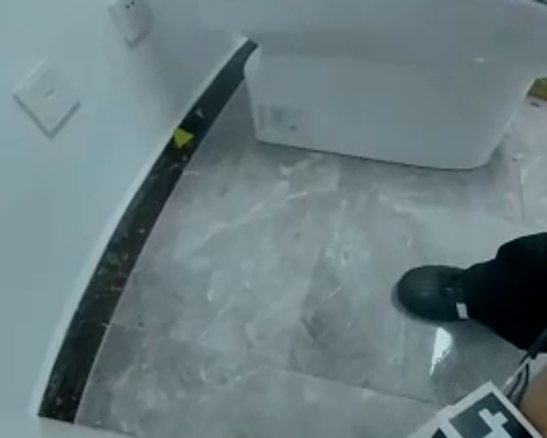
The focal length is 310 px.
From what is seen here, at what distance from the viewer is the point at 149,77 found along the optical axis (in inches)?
26.51

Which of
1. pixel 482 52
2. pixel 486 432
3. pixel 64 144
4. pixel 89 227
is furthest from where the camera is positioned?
pixel 89 227

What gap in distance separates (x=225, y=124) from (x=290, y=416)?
75.9cm

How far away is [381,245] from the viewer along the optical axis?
578mm

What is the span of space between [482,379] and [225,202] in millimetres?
629

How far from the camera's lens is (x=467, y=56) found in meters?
0.470

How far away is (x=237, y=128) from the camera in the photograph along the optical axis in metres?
0.875

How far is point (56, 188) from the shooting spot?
19.91 inches

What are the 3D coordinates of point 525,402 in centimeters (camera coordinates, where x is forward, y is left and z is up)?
(16.5, -19.9, -13.2)

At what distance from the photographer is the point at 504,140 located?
0.700 meters

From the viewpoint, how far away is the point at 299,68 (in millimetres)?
643

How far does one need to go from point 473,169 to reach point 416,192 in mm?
168

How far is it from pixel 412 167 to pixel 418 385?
0.481 metres

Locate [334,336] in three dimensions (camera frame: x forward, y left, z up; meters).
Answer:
(0.492, -0.101, -0.196)

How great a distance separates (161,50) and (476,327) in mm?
848

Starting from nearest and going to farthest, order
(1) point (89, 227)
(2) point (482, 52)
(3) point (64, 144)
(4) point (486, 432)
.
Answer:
(4) point (486, 432) < (2) point (482, 52) < (3) point (64, 144) < (1) point (89, 227)

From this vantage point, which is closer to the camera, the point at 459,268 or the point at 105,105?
the point at 459,268

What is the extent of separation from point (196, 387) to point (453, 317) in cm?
46.8

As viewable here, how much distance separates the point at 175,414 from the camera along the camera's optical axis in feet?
1.539

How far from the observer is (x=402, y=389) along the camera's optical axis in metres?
0.412

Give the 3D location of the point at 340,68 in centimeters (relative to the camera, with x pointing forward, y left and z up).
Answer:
(60.5, -12.0, 29.5)

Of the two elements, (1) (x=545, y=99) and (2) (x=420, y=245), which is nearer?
(2) (x=420, y=245)

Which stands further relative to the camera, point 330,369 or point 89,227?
point 89,227
